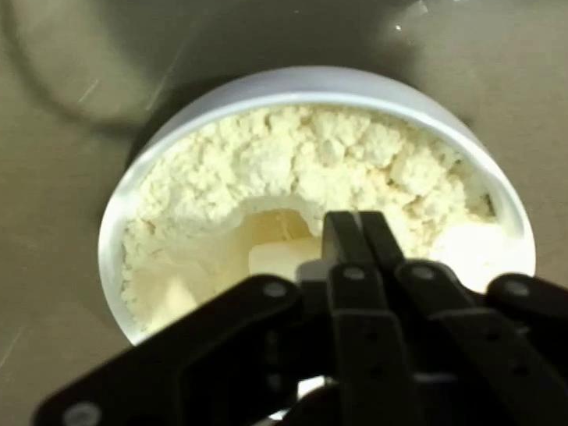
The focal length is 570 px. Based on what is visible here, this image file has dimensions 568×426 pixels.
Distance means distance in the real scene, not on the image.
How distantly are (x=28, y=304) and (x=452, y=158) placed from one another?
10.03 inches

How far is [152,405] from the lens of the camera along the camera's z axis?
88 mm

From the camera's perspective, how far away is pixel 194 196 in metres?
0.20

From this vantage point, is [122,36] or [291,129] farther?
[122,36]

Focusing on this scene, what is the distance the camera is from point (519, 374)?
9.1cm

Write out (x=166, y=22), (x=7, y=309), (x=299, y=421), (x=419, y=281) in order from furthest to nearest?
(x=7, y=309)
(x=166, y=22)
(x=419, y=281)
(x=299, y=421)

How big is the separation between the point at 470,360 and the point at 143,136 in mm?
203

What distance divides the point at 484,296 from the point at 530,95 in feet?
0.49

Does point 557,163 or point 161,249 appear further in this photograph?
point 557,163

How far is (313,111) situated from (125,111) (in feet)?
0.34

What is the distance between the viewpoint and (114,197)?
0.662 feet

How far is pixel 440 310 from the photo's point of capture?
113 millimetres

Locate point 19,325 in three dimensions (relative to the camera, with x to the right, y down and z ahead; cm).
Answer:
(-16.0, 6.8, 34.0)

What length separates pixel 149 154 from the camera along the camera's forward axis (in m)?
0.19

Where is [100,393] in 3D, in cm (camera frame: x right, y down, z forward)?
(-2.9, 2.8, 9.0)

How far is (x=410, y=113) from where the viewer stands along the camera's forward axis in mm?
179

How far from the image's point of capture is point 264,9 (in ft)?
0.75
